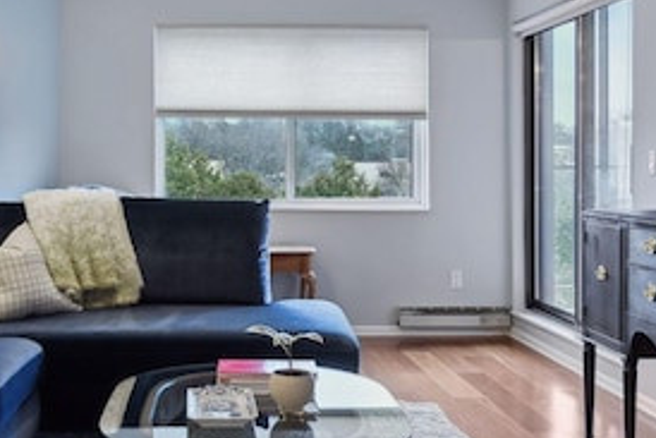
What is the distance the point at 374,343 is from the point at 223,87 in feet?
6.20

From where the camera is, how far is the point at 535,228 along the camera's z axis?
618 cm

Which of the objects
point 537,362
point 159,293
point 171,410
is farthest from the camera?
point 537,362

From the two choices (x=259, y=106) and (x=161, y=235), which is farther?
(x=259, y=106)

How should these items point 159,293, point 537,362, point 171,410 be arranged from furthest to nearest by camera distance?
point 537,362 → point 159,293 → point 171,410

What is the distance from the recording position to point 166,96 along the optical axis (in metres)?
6.18

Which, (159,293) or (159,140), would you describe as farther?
(159,140)

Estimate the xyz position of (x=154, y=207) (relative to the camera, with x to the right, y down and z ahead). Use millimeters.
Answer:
(-795, -56, 4365)

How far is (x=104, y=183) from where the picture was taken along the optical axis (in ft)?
20.2

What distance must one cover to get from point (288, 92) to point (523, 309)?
80.0 inches

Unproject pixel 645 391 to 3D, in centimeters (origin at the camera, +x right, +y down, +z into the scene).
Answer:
(141, 76, 447)

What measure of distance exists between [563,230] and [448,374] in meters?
1.25

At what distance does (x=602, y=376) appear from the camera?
194 inches

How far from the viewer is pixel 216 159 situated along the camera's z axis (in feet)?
20.7

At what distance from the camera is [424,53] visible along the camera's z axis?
20.5ft

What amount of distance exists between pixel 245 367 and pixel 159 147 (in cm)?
337

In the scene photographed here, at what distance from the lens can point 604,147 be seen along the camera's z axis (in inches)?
202

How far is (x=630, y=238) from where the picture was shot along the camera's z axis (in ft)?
10.8

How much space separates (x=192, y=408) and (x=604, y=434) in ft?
6.81

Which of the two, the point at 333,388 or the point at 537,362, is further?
the point at 537,362

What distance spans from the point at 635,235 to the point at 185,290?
6.37 ft

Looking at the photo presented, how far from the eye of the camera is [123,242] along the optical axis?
4.20 metres

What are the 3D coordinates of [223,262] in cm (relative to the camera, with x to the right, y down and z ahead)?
(-47, 19, 430)
